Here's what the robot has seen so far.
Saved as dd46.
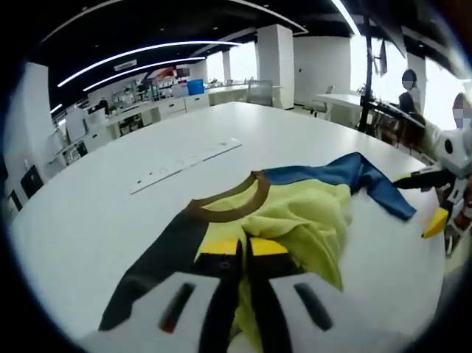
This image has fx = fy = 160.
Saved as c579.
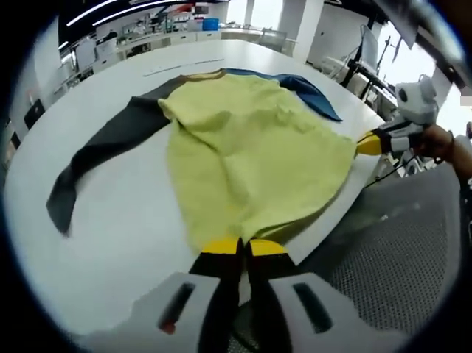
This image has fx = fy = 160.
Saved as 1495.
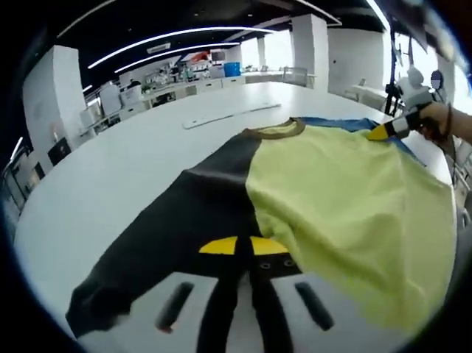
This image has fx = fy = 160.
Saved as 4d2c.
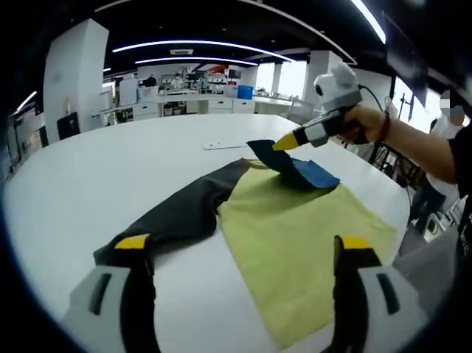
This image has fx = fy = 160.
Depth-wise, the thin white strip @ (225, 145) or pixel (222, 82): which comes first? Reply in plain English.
Of the thin white strip @ (225, 145) and pixel (222, 82), the one in front from the camera's view is the thin white strip @ (225, 145).

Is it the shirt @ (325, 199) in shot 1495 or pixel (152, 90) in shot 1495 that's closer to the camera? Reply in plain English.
Between the shirt @ (325, 199) in shot 1495 and pixel (152, 90) in shot 1495, the one more in the foreground is the shirt @ (325, 199) in shot 1495.

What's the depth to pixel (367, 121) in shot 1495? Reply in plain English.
By my estimate, pixel (367, 121) in shot 1495 is 26.7 cm from the camera.

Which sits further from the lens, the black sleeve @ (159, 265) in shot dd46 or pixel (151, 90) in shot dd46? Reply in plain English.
Of pixel (151, 90) in shot dd46 and the black sleeve @ (159, 265) in shot dd46, the one sitting further away is pixel (151, 90) in shot dd46.

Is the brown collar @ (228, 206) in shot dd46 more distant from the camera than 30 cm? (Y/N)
N

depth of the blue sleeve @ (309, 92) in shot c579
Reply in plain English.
By my estimate, the blue sleeve @ (309, 92) in shot c579 is 35.0 cm from the camera.

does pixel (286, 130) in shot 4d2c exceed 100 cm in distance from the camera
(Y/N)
N

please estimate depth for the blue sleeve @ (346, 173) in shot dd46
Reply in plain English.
The distance from the camera to the blue sleeve @ (346, 173) in shot dd46 is 23.9 cm.

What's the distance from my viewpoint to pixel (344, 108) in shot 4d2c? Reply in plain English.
From where the picture was taken, pixel (344, 108) in shot 4d2c is about 19.3 cm away.

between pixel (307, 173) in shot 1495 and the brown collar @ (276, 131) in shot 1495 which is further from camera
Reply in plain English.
Comparing pixel (307, 173) in shot 1495 with the brown collar @ (276, 131) in shot 1495, the object at greater depth is the brown collar @ (276, 131) in shot 1495.

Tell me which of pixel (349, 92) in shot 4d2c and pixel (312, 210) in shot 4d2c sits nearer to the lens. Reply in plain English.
Checking pixel (349, 92) in shot 4d2c against pixel (312, 210) in shot 4d2c, the one with less depth is pixel (349, 92) in shot 4d2c.

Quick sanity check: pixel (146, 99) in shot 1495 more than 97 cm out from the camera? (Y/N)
Y

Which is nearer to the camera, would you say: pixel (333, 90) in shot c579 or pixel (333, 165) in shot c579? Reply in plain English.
Between pixel (333, 90) in shot c579 and pixel (333, 165) in shot c579, the one closer to the camera is pixel (333, 165) in shot c579.

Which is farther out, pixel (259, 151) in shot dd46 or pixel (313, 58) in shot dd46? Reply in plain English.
Between pixel (259, 151) in shot dd46 and pixel (313, 58) in shot dd46, the object deeper in the scene is pixel (313, 58) in shot dd46.

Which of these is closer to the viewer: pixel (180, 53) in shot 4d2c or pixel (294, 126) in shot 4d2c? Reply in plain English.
Out of pixel (180, 53) in shot 4d2c and pixel (294, 126) in shot 4d2c, closest to the camera is pixel (294, 126) in shot 4d2c.

